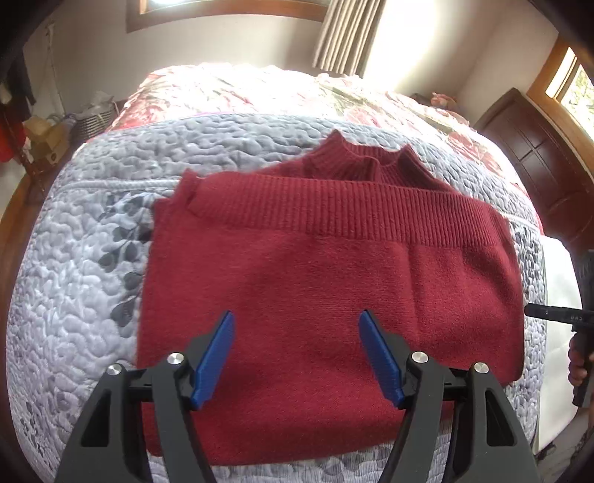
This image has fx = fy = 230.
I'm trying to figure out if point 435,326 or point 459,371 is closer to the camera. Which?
point 459,371
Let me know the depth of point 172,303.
about 156mm
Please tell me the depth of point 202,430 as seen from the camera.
about 130mm
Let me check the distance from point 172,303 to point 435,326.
about 242mm
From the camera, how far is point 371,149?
about 263mm
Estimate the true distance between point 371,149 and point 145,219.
about 288mm
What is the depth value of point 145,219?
about 212mm
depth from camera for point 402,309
about 195mm
